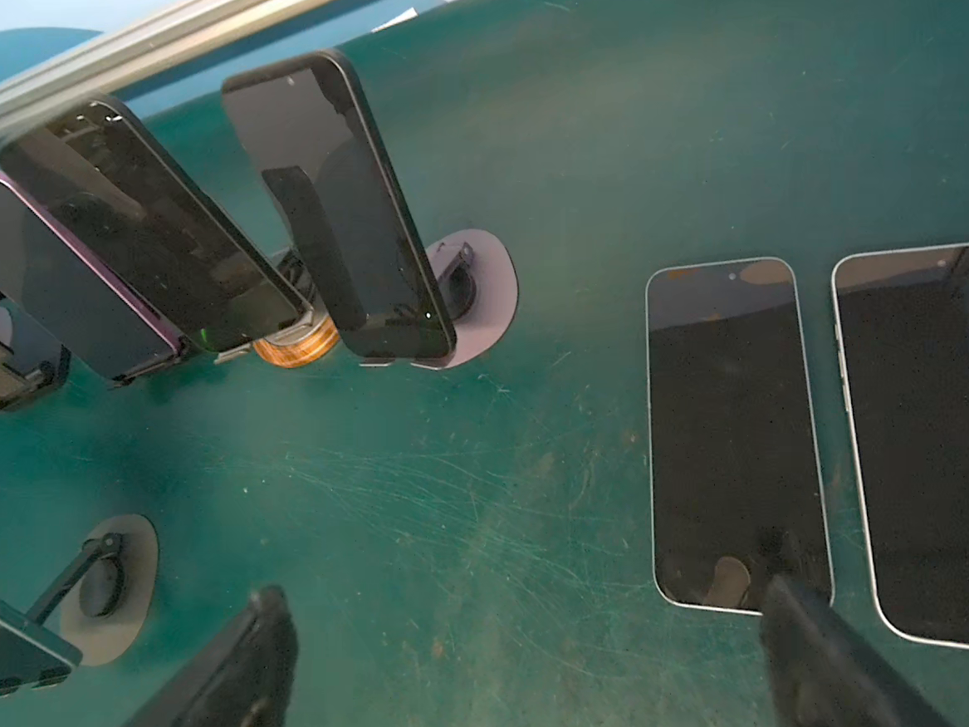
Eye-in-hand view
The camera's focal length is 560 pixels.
**If you swept your gaze across the photo from one side edge to the other, which edge, left or right, should you start from to reach the pink-edged phone as early as possible?**
Left.

**If the arm reached for the image centre instead of the pink-edged phone, which way would it be off from the pink-edged phone, left or right?**
Right.

